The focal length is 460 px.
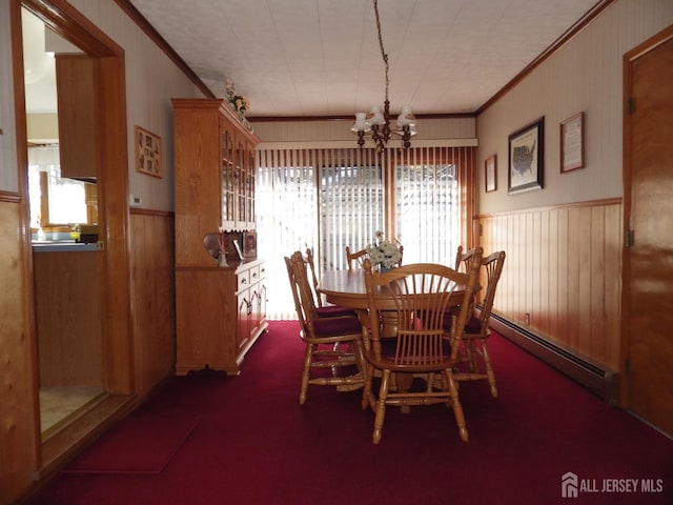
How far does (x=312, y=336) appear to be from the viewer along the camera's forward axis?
2.93 meters

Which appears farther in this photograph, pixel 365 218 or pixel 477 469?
pixel 365 218

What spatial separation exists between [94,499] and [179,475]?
0.35 m

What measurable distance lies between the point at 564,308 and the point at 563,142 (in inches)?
50.9

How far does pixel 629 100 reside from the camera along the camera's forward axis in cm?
273

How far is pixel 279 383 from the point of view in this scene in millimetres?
3363

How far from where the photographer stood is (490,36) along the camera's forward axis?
3527 millimetres

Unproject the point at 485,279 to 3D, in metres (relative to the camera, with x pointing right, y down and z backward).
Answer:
(1.80, 0.32, -5.59)

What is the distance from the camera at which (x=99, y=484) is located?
2.03m

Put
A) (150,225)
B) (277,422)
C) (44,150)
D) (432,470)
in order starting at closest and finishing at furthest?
1. (432,470)
2. (277,422)
3. (150,225)
4. (44,150)

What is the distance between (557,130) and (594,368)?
1.86 metres

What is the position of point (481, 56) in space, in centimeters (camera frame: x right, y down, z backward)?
(124, -168, -394)

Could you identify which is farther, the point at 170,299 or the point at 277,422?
the point at 170,299

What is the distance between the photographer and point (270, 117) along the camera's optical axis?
5859mm

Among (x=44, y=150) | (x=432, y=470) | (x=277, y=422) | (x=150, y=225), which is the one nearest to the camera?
(x=432, y=470)

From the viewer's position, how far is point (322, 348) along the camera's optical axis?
168 inches

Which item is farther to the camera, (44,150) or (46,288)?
(44,150)

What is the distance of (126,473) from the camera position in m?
2.12

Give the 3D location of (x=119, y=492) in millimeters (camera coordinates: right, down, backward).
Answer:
(-924, 1022, -1963)

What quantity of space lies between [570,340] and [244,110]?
3437 mm

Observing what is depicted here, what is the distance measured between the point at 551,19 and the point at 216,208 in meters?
2.79

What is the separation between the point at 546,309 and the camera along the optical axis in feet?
12.7

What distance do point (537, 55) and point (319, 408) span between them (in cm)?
337
